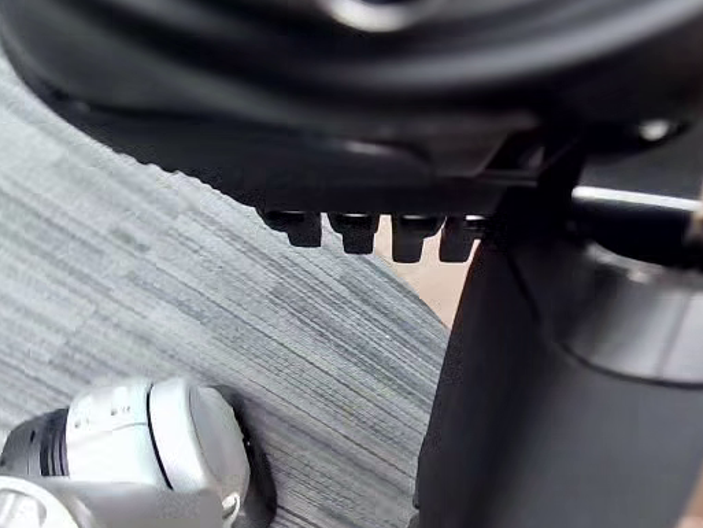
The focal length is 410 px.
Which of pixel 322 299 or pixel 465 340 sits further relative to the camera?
pixel 322 299

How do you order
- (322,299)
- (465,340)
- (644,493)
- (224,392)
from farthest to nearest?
(322,299) > (224,392) > (465,340) > (644,493)

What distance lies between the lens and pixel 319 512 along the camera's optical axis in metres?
0.529

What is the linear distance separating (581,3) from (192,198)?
2.007 feet

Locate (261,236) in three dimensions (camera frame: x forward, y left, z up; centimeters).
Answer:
(61.1, 13.0, 3.8)

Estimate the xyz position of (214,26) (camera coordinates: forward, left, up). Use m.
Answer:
(0.042, 0.013, 0.022)

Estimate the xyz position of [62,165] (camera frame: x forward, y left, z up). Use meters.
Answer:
(0.559, 0.359, 0.121)

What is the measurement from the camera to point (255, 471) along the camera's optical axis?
0.516 m

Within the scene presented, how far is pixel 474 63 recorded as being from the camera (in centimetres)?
4.0

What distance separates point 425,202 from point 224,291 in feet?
1.778

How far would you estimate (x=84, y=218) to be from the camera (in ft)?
1.801

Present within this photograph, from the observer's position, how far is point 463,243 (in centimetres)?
10.7

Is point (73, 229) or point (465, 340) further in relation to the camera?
point (73, 229)

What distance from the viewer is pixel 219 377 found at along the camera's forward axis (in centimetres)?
54.2

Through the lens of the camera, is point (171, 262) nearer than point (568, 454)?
No

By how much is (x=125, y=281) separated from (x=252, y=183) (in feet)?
1.796

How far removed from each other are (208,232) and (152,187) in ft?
0.295

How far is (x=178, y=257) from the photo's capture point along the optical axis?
22.41 inches

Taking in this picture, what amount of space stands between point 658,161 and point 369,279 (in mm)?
605

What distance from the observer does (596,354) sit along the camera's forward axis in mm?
36

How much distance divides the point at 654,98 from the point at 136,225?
23.95 inches

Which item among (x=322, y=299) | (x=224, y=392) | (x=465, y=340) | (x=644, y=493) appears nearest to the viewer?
(x=644, y=493)

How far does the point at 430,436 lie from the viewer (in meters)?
0.065
